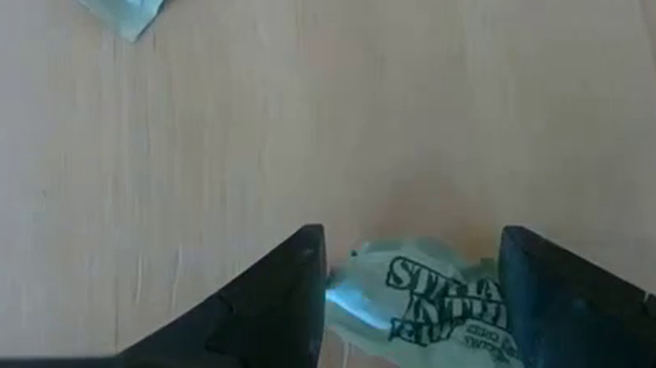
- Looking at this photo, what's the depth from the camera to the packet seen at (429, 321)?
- 10.5 centimetres
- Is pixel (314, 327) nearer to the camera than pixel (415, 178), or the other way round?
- pixel (314, 327)
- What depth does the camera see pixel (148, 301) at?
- 12.1 centimetres
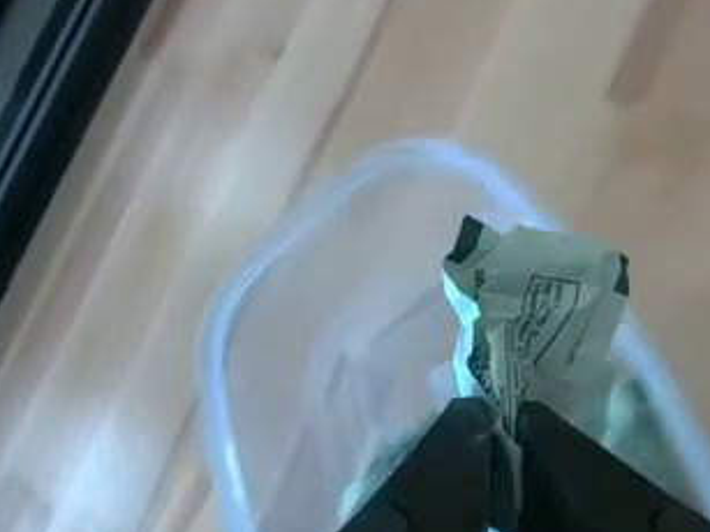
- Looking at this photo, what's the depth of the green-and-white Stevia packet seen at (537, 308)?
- 10.6 centimetres
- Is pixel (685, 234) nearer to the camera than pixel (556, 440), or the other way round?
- pixel (556, 440)
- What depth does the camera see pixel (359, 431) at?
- 21.2 centimetres
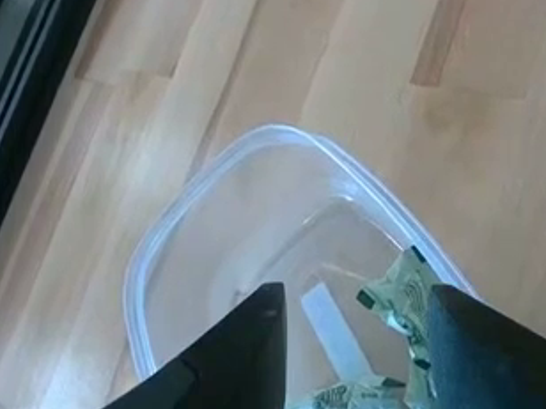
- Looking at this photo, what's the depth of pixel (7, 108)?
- 33.9 centimetres
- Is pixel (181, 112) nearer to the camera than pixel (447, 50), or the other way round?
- pixel (447, 50)
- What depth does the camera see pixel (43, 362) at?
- 28.4 centimetres
